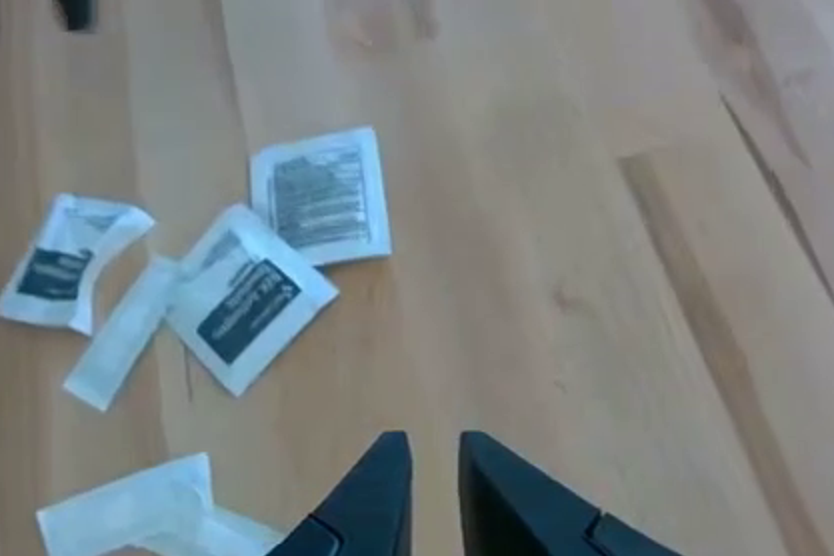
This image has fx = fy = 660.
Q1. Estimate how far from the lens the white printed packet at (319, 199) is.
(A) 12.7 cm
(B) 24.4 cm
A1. (B) 24.4 cm

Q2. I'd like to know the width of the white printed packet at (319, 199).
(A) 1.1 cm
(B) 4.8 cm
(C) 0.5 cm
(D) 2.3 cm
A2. (B) 4.8 cm

